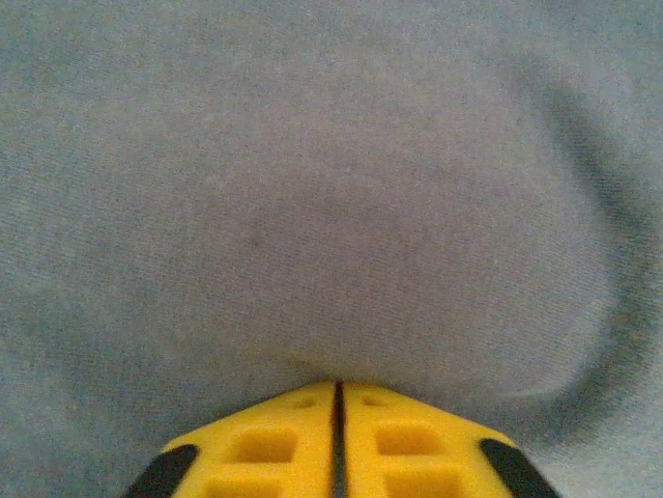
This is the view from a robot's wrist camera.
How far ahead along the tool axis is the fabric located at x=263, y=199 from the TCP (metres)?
0.005 metres.

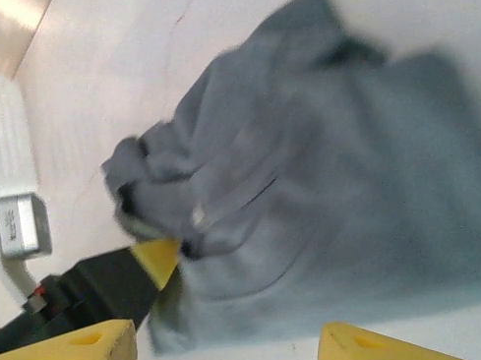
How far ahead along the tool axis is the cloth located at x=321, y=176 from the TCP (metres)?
0.118 metres.

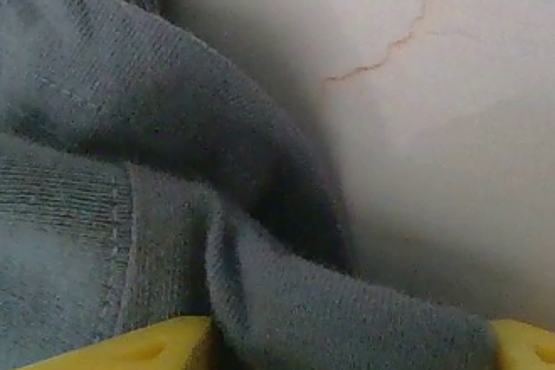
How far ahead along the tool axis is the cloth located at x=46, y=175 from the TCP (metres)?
0.010 metres.

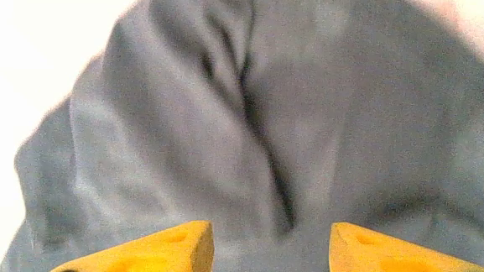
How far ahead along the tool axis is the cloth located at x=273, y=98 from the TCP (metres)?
0.084 metres.

